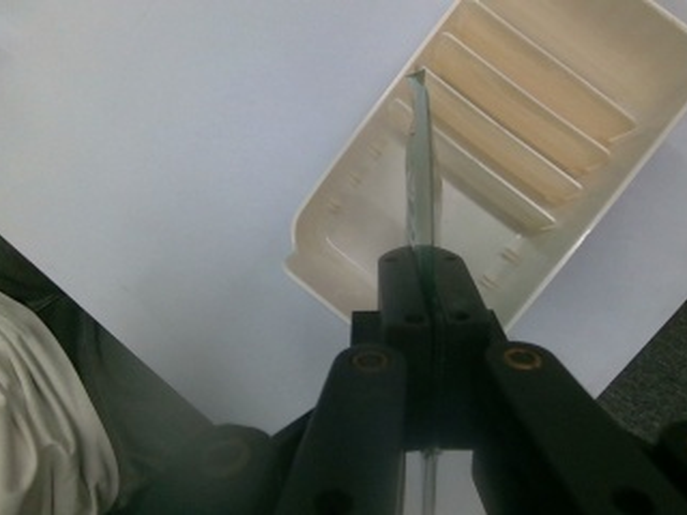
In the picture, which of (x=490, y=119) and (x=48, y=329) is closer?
(x=490, y=119)

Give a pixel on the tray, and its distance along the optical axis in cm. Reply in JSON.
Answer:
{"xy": [340, 202], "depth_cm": 35.3}

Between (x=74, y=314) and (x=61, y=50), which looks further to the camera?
(x=74, y=314)

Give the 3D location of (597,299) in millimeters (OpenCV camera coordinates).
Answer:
(191, 31, 337)

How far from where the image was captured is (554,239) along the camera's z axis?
278 millimetres

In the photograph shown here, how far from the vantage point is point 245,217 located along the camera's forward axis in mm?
369

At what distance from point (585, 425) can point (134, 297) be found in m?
0.386

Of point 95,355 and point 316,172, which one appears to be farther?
point 95,355

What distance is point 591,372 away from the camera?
13.36 inches

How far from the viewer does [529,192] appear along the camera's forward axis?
321 mm

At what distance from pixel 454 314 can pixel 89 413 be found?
52.7 cm

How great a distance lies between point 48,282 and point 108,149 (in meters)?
0.229

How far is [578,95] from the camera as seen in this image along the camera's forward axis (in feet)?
0.932

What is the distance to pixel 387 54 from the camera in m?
0.346

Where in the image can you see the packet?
(419, 170)

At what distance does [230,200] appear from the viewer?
1.212 feet

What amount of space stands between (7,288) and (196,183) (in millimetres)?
304

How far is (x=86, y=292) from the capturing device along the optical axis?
1.290 feet

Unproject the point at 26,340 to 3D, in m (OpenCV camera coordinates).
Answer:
(-0.321, 0.084, 0.495)
